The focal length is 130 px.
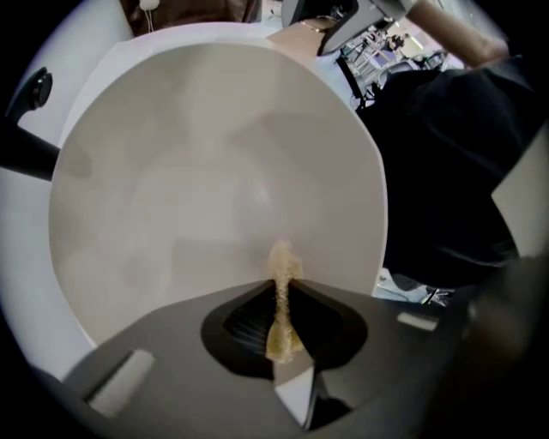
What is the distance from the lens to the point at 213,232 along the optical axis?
0.148m

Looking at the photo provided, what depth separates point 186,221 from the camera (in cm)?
14.0

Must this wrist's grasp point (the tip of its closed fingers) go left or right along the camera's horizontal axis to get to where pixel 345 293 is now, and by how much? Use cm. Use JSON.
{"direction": "right", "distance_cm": 3.6}

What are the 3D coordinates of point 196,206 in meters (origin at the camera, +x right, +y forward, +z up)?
(-0.096, 0.142, 0.015)

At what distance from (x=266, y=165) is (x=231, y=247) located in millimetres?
110

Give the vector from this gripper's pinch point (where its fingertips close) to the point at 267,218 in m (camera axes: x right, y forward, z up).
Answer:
(-0.018, 0.050, 0.054)

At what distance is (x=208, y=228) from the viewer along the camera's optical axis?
146 millimetres

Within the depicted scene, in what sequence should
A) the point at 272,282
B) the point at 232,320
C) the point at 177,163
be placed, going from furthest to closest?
1. the point at 177,163
2. the point at 272,282
3. the point at 232,320

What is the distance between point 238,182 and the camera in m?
0.154

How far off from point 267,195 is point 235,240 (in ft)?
0.225

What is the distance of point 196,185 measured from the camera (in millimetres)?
142

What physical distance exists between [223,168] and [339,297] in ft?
0.563

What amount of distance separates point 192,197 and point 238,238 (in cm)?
7.6

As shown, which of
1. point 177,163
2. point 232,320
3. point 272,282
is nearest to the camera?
point 232,320

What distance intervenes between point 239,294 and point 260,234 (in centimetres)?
8.8

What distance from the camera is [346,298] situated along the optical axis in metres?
0.062

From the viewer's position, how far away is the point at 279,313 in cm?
9.4

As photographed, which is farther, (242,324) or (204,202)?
(204,202)

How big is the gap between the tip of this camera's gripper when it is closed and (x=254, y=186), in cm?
11.0

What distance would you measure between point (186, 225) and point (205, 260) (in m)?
0.049

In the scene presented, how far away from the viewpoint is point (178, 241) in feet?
0.451

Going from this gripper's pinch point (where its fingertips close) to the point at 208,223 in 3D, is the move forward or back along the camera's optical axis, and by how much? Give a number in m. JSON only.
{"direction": "forward", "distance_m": 0.037}

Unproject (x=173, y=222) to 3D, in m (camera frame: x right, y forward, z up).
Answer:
(-0.124, 0.135, -0.005)

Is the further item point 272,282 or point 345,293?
point 272,282

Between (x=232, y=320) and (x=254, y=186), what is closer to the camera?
(x=232, y=320)

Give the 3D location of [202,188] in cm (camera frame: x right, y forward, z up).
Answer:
(-8.9, 14.4, 3.7)

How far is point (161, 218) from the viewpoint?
0.129m
